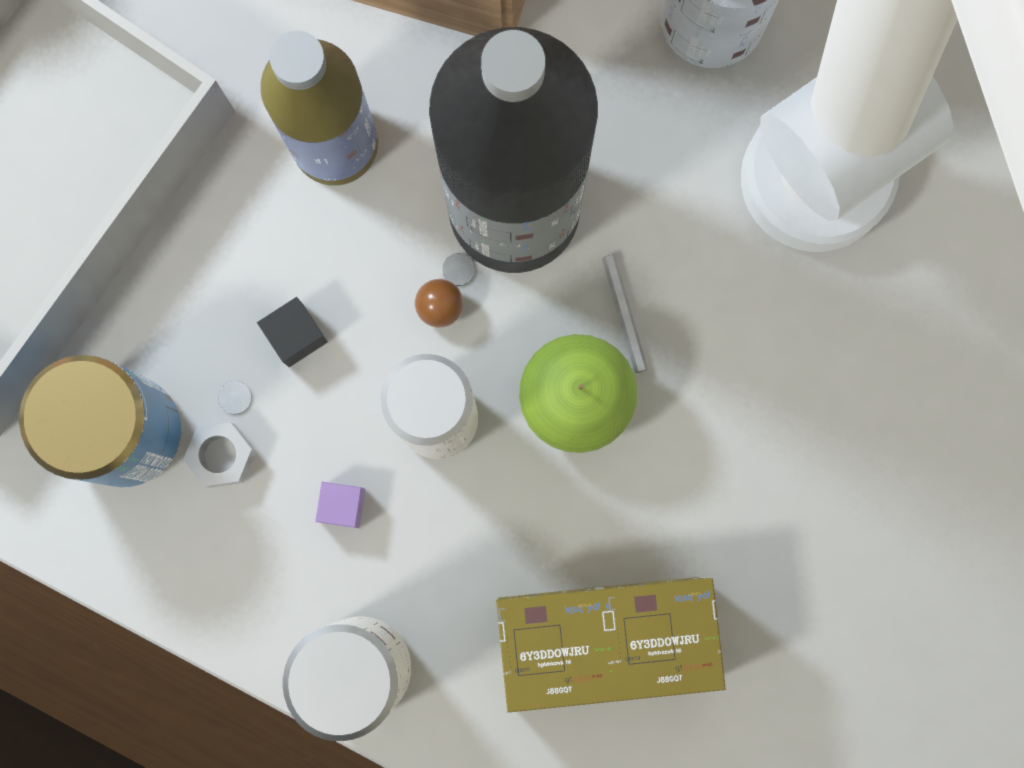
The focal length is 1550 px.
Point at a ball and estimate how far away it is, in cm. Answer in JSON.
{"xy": [439, 303], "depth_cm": 99.6}
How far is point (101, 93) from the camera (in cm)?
104.2
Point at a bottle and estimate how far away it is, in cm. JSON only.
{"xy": [513, 145], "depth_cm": 77.1}
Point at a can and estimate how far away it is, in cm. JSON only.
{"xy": [346, 678], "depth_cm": 88.2}
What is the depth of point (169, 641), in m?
1.005
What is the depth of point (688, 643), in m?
0.933
